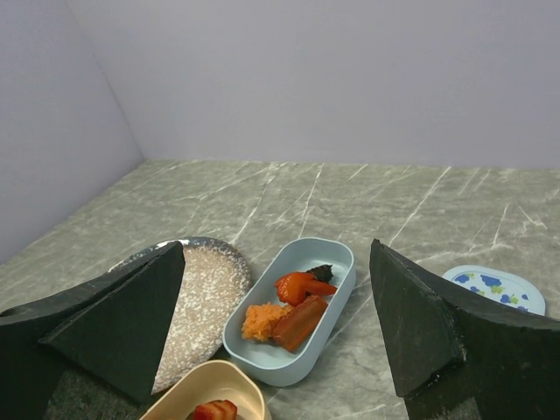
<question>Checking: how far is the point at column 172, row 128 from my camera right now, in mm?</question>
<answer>I'd say 871 millimeters.</answer>
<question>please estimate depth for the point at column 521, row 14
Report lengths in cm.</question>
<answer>45.1 centimeters or so.</answer>
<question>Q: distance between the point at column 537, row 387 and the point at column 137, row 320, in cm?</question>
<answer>About 9.9 centimeters, straight-line.</answer>
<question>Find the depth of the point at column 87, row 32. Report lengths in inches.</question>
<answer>Looks like 31.8 inches.</answer>
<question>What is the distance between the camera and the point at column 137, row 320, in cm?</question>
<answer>Roughly 10.5 centimeters.</answer>
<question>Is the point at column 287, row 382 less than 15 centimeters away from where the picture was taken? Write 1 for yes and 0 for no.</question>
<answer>0</answer>
